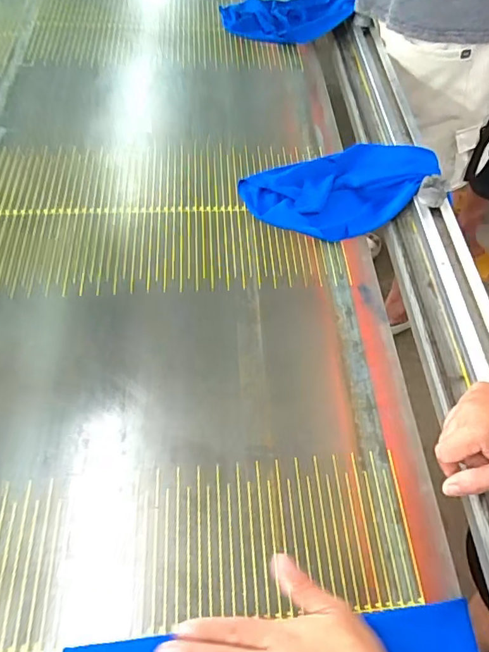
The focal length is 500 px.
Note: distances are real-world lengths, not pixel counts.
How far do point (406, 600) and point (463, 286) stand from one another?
1.225 feet

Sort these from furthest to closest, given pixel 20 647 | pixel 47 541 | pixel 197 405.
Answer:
pixel 197 405, pixel 47 541, pixel 20 647

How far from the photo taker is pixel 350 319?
613 millimetres

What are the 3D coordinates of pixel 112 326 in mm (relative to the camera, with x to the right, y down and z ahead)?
(-153, 0, 599)

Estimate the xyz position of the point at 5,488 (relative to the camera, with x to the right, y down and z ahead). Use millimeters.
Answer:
(-227, 154, 506)

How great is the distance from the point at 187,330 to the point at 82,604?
0.931ft

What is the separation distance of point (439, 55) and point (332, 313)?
0.554 metres

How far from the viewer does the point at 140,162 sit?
772 mm

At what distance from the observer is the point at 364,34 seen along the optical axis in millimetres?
915

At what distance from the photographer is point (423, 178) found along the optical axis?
2.206 ft

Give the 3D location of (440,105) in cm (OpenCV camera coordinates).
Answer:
(37.3, -41.9, 89.9)

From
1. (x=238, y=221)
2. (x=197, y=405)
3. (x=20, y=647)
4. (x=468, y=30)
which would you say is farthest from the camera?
(x=468, y=30)

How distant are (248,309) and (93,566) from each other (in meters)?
0.306

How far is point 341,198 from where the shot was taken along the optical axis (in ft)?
2.334

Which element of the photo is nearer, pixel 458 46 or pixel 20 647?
pixel 20 647

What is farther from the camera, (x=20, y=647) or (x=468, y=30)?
(x=468, y=30)

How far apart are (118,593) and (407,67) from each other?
909 millimetres

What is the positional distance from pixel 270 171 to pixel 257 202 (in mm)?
67

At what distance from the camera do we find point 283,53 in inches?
35.75

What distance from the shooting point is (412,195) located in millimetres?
681

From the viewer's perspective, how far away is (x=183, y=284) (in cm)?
62.1

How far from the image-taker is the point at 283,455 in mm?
523
